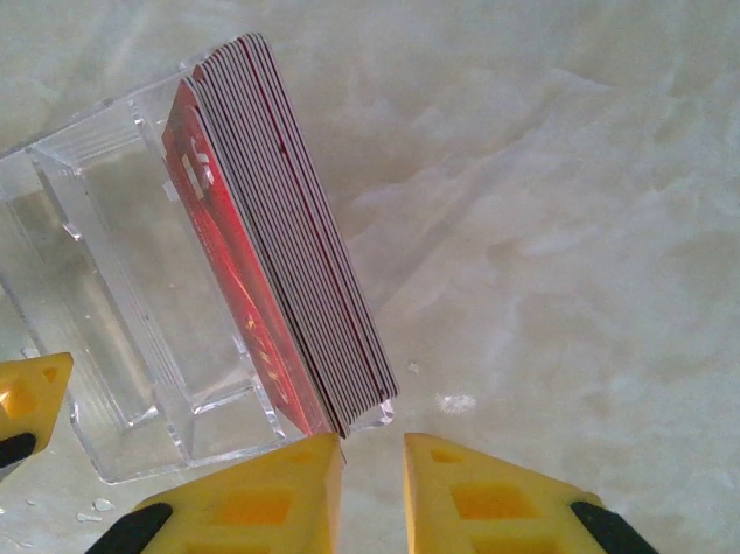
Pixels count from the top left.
Question: Which is nearer to us in this shot, the surface at <323, 474> or the surface at <370, 28>?
Answer: surface at <323, 474>

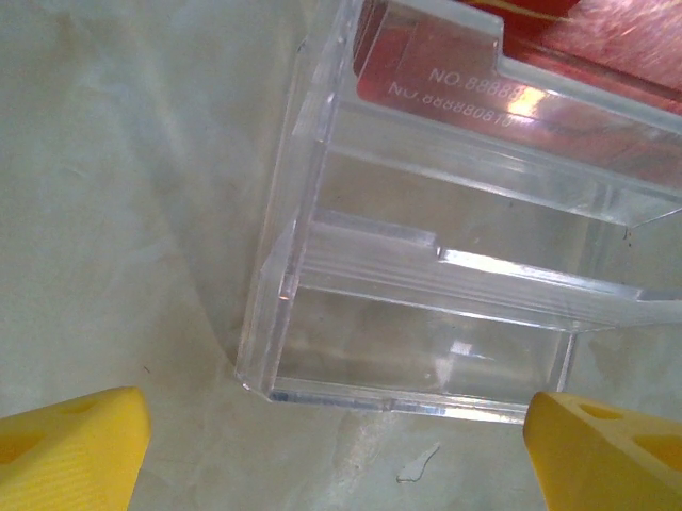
Question: Which is nearer to us in this shot, the surface at <432, 496> or the surface at <497, 137>?
Answer: surface at <497, 137>

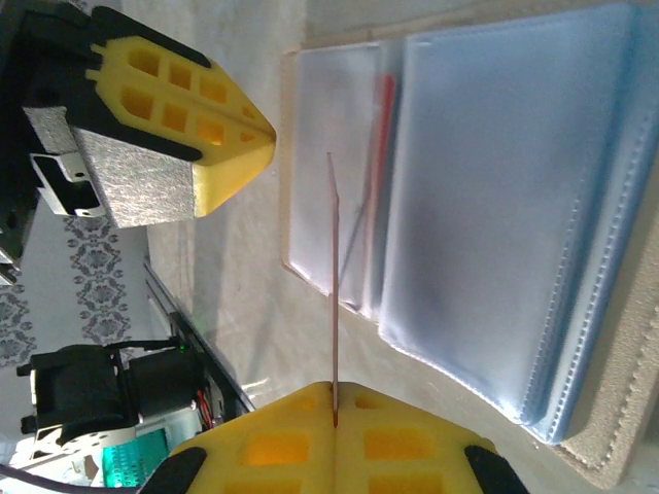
Question: Which is nearer to us in this shot, the surface at <232, 74> or the surface at <493, 389>?
Answer: surface at <493, 389>

